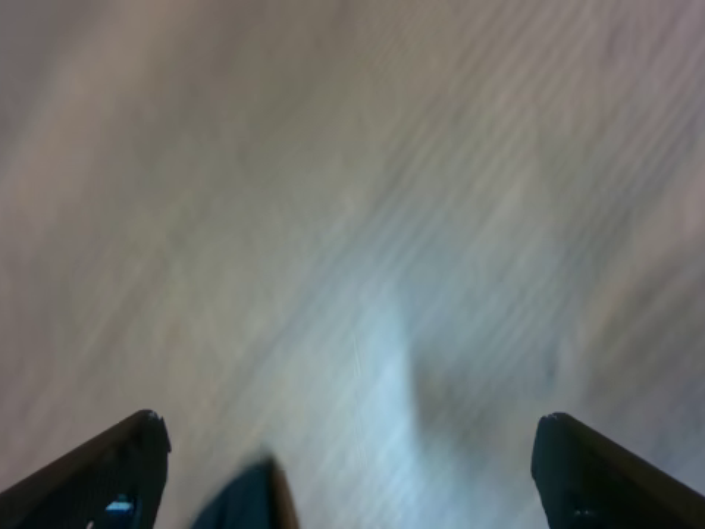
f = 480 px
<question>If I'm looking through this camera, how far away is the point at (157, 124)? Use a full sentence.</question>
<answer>The distance from the camera to the point at (157, 124) is 29.4 centimeters.</answer>
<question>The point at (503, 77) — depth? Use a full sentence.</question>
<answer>From where the picture was taken, the point at (503, 77) is about 23.0 centimeters away.</answer>
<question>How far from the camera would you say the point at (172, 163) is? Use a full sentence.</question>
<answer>In camera coordinates, the point at (172, 163) has a depth of 28.7 centimeters.</answer>
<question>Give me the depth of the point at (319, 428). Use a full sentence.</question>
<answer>Relative to the camera, the point at (319, 428) sits at a depth of 23.7 centimeters.</answer>
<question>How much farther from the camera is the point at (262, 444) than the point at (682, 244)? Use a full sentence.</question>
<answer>Measured from the camera, the point at (262, 444) sits behind the point at (682, 244) by 4.7 centimeters.</answer>
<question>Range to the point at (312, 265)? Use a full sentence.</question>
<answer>From the look of it, the point at (312, 265) is 24.9 centimeters from the camera.</answer>
